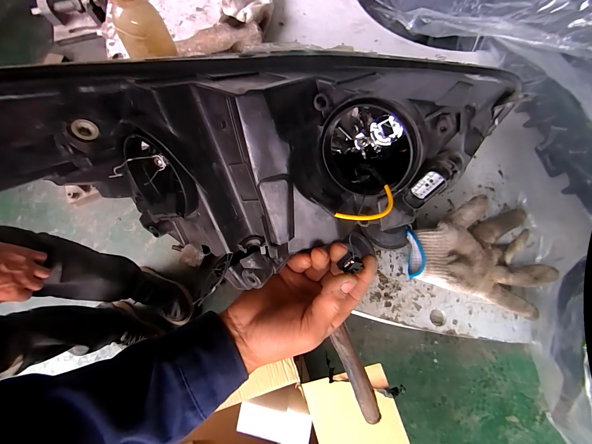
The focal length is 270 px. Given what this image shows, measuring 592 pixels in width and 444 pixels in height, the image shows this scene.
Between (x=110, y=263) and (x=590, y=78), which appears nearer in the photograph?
(x=590, y=78)

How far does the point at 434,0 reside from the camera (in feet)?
1.843

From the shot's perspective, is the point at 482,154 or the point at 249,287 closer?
the point at 249,287

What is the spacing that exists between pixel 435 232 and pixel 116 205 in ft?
3.481

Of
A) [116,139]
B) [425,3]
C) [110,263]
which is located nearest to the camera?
[116,139]

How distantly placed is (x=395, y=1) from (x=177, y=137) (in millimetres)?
729

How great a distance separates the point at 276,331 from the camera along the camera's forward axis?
22.3cm

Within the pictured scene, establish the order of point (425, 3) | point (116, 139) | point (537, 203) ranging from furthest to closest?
point (425, 3), point (537, 203), point (116, 139)

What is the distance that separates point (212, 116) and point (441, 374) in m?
0.963

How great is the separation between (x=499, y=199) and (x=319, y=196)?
13.06 inches

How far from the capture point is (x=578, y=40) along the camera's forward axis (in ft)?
1.294

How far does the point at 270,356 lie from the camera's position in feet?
0.752

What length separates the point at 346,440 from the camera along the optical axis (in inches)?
19.45

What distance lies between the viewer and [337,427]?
0.501 meters

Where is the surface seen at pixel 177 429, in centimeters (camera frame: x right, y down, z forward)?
(-9.2, 16.1, 20.7)

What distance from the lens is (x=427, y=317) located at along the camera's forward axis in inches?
14.07

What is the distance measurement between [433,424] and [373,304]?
26.25 inches

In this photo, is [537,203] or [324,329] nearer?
[324,329]

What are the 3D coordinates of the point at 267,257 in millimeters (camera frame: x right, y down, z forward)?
(-26, 32, 243)

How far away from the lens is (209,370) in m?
0.216

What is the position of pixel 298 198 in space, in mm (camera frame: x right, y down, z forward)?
(2, -20, 226)

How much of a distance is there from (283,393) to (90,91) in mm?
590

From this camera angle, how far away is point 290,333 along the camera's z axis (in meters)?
0.220
